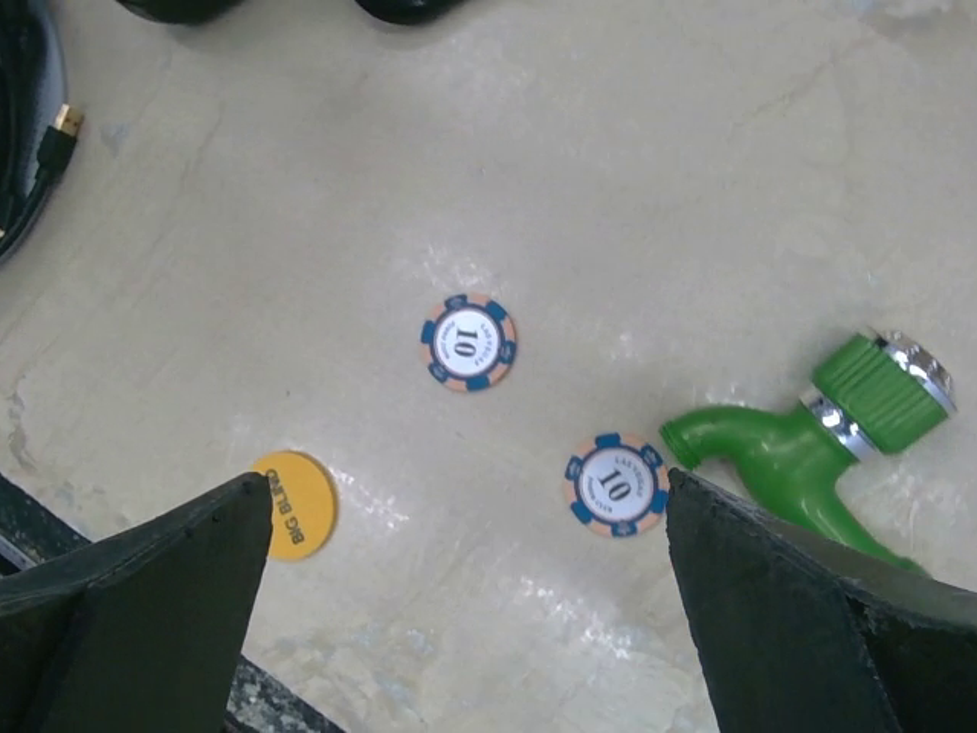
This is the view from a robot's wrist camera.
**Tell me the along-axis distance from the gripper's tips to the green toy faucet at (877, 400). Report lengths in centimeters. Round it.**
Estimated 5 centimeters.

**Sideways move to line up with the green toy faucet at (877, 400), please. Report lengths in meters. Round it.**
Roughly 0.13 meters to the right for the green toy faucet at (877, 400).

